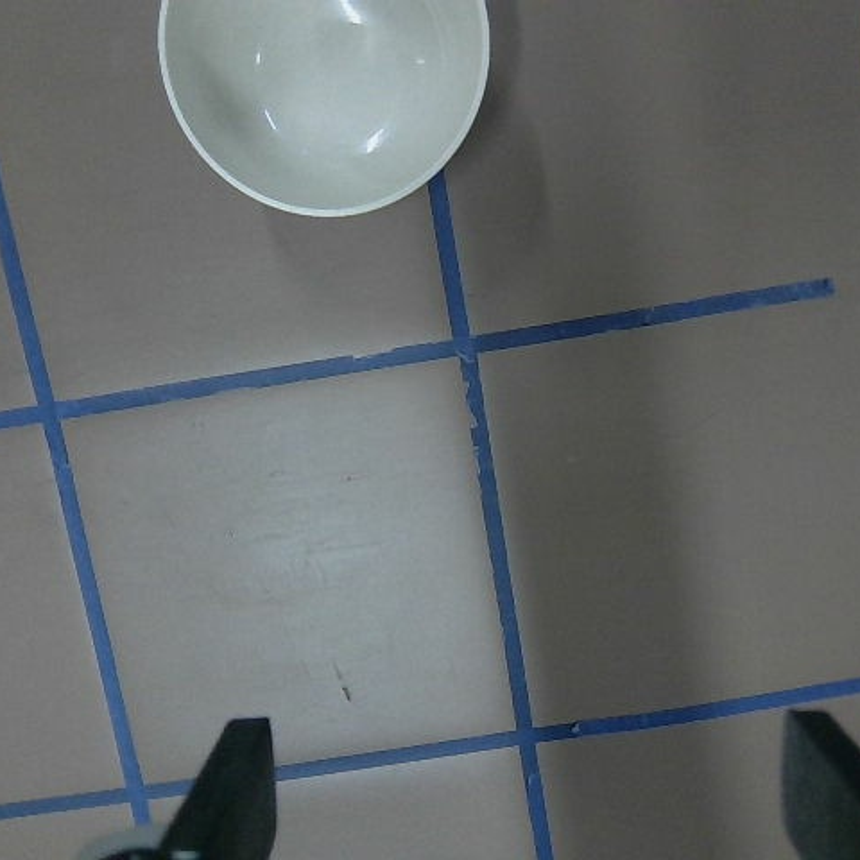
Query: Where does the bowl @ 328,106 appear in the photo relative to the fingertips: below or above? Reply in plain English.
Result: The bowl @ 328,106 appears above the fingertips in the photo.
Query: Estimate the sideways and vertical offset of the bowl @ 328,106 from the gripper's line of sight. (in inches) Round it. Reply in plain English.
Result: The end effector points straight at the bowl @ 328,106 after shifting 3 in left and 8 in up.
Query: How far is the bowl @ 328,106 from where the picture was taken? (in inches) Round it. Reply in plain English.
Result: From the look of it, the bowl @ 328,106 is 18 in from the camera.
